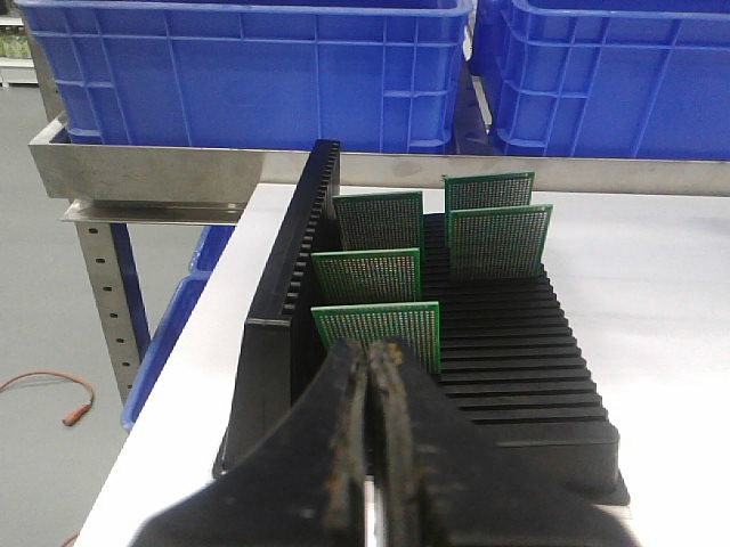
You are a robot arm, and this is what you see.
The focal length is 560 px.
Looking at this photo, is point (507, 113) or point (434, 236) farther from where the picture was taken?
point (507, 113)

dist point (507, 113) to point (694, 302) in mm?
about 253 millimeters

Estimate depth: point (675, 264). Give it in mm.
about 476 millimeters

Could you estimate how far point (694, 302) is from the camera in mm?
about 430 millimeters

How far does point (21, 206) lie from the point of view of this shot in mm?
about 2042 millimeters

